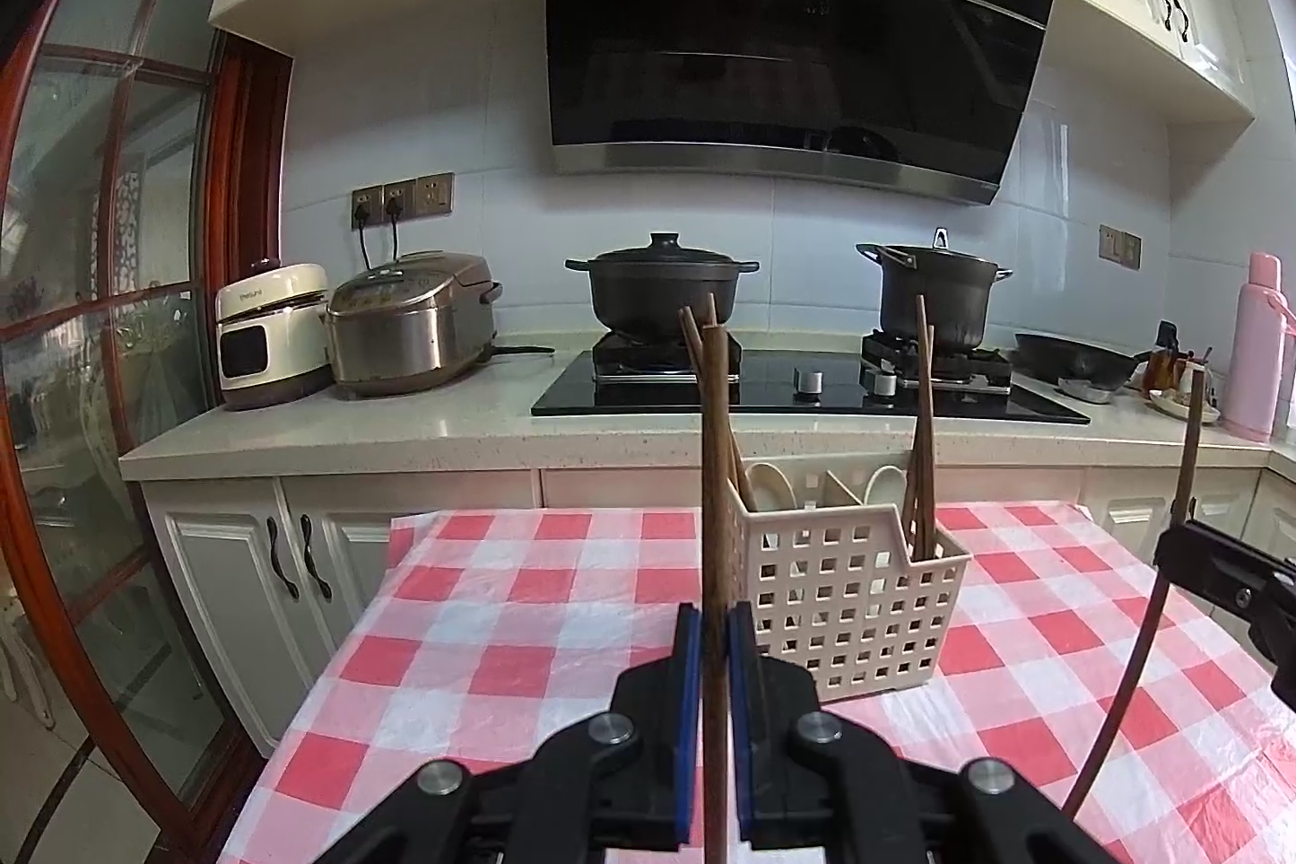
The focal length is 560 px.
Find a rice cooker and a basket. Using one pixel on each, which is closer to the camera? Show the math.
Rice cooker: at (271, 334), depth ≈ 68.4 cm
Basket: at (844, 606), depth ≈ 30.7 cm
Compare the depths: 30.7 < 68.4
Closer to the camera: basket
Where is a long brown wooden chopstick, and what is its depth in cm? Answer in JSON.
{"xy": [1183, 504], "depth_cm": 13.5}
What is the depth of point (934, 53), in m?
0.718
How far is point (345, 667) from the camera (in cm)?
34.1
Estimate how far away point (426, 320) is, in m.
0.725
